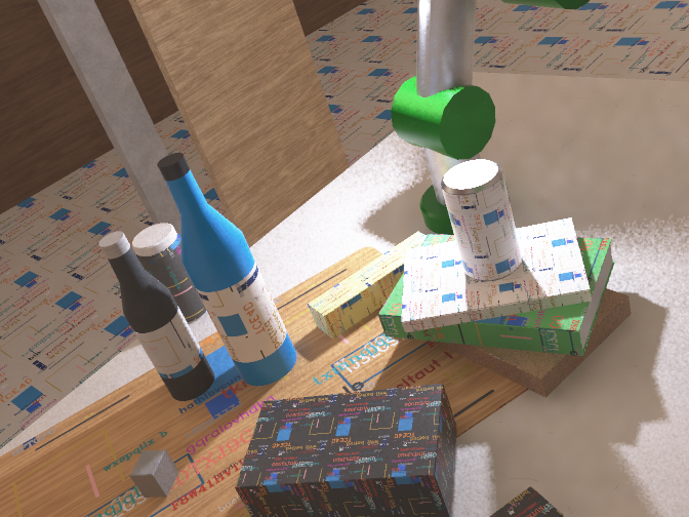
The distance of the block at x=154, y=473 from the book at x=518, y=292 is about 17.1in.
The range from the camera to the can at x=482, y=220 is 32.3in.
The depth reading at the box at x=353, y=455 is 29.2in.
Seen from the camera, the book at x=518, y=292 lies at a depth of 33.1in.
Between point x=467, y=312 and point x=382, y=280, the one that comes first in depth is point x=467, y=312.
